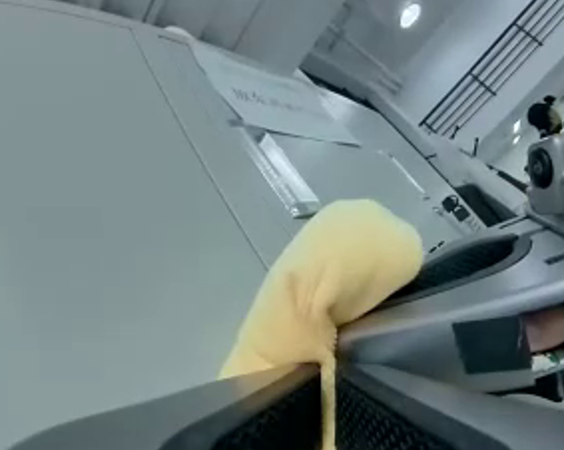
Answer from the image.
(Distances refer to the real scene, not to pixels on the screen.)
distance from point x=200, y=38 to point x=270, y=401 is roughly 168.4 cm
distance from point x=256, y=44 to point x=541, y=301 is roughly 168.7 cm
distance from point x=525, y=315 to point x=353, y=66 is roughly 607.7 cm
